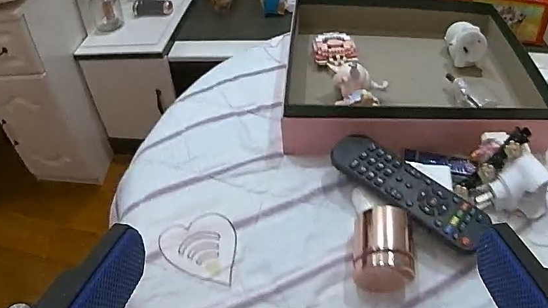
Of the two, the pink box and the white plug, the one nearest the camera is the white plug.
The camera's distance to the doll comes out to 16 inches.
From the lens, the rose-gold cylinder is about 10 inches away.
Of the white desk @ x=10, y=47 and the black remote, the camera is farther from the white desk.
